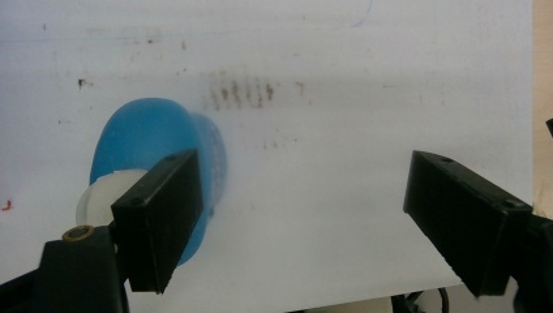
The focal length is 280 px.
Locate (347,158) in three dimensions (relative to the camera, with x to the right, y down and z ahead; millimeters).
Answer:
(76, 2, 305)

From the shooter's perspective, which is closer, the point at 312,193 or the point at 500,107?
the point at 312,193

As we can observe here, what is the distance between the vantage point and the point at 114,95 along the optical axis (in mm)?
271

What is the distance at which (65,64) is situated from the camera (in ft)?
0.87

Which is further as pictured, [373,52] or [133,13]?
[373,52]

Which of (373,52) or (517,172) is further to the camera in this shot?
(517,172)

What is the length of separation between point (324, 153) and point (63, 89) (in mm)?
261

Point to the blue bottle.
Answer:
(153, 138)

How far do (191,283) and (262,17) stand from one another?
11.11 inches

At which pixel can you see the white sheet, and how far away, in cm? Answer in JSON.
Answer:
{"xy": [365, 78], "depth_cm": 30.1}

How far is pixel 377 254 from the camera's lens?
317 mm

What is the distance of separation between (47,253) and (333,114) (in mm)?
271

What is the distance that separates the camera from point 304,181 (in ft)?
0.99

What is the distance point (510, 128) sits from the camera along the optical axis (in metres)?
0.33

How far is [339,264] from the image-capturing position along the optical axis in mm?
312

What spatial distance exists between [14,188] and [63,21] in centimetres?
16.3

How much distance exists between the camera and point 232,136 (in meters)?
0.29

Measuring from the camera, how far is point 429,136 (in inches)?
12.42

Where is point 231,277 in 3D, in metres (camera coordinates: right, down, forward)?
(-0.048, 0.127, 0.298)
